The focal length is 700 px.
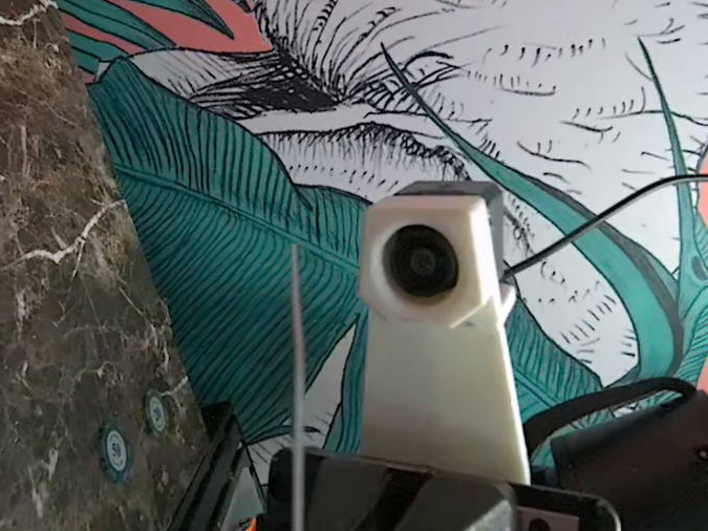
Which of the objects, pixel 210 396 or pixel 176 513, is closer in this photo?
pixel 176 513

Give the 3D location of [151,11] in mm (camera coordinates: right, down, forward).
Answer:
(-208, -241, 688)

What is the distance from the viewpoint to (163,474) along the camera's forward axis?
56.4 cm

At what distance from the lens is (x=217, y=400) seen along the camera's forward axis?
77.0cm

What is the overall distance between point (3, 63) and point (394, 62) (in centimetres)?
36.0

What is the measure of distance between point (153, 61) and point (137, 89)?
32mm

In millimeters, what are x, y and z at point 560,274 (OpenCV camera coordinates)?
(201, 6, 731)

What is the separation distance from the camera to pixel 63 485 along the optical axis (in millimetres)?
424

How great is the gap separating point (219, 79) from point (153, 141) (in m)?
0.092

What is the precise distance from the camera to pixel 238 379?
76.4 centimetres

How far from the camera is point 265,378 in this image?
0.763m

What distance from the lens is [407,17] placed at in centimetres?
68.2

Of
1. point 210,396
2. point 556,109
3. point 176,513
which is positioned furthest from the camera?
point 210,396

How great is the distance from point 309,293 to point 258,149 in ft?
0.491

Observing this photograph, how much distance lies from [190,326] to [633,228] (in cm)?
46.0

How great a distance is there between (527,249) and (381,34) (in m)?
0.246

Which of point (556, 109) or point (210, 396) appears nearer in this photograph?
point (556, 109)

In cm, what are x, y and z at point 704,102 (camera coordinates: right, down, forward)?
(32.3, -14.5, 69.1)

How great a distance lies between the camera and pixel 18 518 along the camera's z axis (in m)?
0.374

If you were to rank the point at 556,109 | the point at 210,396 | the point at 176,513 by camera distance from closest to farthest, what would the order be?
the point at 176,513 < the point at 556,109 < the point at 210,396

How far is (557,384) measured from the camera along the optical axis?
2.486ft

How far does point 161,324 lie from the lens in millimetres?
642
